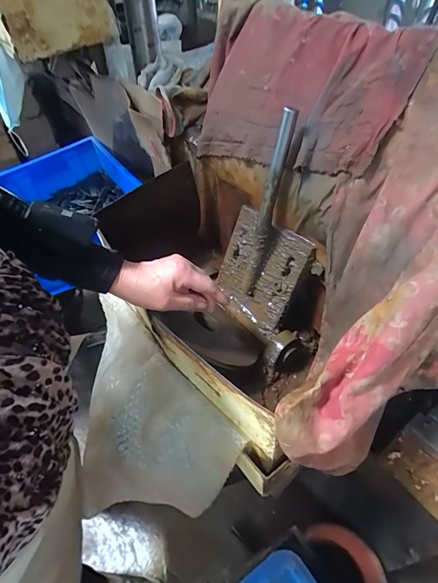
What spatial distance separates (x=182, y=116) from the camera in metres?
0.705

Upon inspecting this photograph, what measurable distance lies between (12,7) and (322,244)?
0.614m

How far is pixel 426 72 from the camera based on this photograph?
39.8 centimetres

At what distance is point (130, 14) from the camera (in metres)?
0.737

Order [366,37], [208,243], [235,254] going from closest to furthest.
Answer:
[366,37]
[235,254]
[208,243]

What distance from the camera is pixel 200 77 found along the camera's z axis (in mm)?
727

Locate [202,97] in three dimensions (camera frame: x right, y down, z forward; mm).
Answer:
(-33, -379, 704)

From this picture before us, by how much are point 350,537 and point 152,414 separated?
685 millimetres

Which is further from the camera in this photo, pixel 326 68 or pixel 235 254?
pixel 235 254

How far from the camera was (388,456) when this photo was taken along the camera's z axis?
0.605m

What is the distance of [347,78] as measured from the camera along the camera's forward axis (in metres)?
0.451

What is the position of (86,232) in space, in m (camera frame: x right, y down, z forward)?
(-0.147, -0.066, 0.401)

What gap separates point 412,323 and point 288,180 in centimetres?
26.6

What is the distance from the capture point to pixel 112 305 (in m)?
0.637

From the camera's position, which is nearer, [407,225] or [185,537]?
[407,225]

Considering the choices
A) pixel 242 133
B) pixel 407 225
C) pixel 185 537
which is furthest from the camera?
pixel 185 537

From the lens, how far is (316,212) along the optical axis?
1.597 ft

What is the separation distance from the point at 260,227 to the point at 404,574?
1.022m

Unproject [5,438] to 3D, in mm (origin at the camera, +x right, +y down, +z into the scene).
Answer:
(-127, 87, 215)

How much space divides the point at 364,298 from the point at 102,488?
0.523 m

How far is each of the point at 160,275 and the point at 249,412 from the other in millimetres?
188

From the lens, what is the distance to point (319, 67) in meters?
0.485

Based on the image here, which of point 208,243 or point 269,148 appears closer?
point 269,148
